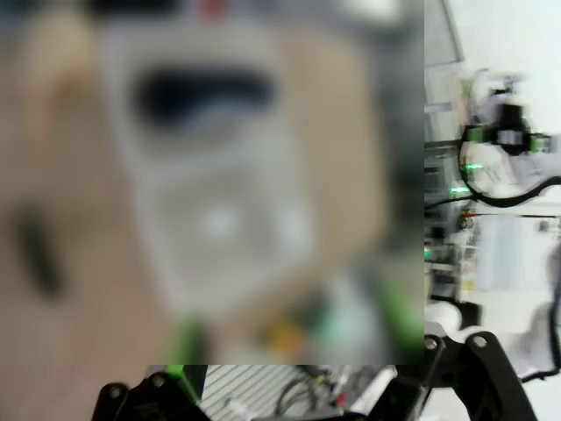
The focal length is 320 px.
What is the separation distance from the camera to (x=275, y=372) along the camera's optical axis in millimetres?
824

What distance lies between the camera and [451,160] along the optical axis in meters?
2.05

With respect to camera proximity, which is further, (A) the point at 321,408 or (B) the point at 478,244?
(B) the point at 478,244

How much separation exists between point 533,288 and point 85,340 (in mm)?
4535

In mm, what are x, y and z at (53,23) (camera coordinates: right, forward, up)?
(-309, 293, 261)

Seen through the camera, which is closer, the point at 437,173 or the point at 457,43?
the point at 437,173

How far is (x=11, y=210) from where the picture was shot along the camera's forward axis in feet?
0.94

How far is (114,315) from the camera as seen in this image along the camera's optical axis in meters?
0.39

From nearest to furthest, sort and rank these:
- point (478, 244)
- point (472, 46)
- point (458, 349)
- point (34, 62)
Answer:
point (458, 349) → point (34, 62) → point (478, 244) → point (472, 46)

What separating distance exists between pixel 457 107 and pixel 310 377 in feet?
6.00

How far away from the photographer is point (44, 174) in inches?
12.55

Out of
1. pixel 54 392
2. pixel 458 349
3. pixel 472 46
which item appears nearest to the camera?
pixel 458 349

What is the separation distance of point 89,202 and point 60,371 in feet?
0.80

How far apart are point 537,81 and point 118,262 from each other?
420.6 cm

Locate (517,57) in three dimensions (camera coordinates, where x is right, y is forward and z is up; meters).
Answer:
(2.749, 2.630, 1.839)

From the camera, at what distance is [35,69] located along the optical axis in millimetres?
289

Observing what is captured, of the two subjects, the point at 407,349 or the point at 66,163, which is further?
the point at 66,163

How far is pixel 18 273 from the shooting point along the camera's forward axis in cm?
29.5

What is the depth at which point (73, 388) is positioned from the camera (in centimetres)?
33.7

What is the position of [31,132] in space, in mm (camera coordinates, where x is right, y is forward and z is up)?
(-312, 299, 103)

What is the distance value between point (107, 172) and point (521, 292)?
4.36 meters

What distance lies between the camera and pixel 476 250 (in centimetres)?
210.2

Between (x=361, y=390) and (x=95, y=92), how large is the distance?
1.33m
